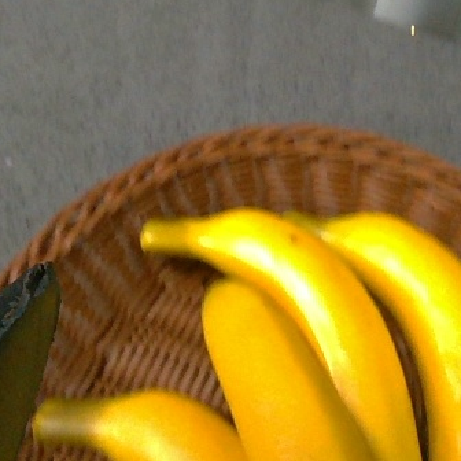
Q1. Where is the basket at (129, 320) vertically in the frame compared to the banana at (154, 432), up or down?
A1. up

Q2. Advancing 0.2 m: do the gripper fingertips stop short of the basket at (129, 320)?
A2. Nope.

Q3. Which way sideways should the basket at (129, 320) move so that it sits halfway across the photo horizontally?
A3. right

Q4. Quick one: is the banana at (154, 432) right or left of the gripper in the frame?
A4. left

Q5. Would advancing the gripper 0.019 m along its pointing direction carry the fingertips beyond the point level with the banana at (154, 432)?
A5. Nope.

